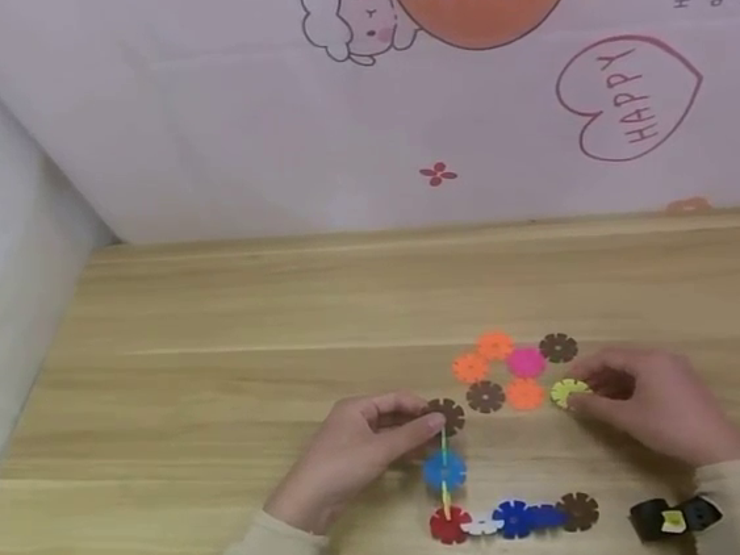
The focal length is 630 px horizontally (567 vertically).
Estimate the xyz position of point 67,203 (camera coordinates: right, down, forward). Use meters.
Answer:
(-0.330, -0.089, 0.690)

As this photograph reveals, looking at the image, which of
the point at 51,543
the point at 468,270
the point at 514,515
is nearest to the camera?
the point at 514,515

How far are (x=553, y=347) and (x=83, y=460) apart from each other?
0.43m

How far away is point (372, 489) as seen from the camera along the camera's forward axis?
49.1cm

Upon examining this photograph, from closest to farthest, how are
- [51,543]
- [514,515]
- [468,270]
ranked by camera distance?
[514,515]
[51,543]
[468,270]

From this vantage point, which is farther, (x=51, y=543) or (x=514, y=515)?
(x=51, y=543)

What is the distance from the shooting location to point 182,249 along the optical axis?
71.4 cm

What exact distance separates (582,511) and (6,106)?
0.61 m

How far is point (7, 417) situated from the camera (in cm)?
58.6

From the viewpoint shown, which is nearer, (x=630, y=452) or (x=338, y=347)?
(x=630, y=452)

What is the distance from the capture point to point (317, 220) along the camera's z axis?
2.207 ft

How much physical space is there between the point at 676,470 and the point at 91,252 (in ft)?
2.15

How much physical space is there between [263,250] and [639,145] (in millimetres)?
387

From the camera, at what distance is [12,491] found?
0.53m

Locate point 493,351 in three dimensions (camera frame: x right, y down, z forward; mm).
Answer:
(111, 74, 558)

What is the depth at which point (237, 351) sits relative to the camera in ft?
1.97

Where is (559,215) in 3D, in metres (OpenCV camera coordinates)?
(0.198, -0.072, 0.658)

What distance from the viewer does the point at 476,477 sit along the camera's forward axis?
488 mm

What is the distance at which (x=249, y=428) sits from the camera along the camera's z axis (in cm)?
54.5

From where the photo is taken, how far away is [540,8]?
457 mm

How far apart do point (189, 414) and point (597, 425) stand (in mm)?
352

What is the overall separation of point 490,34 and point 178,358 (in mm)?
420
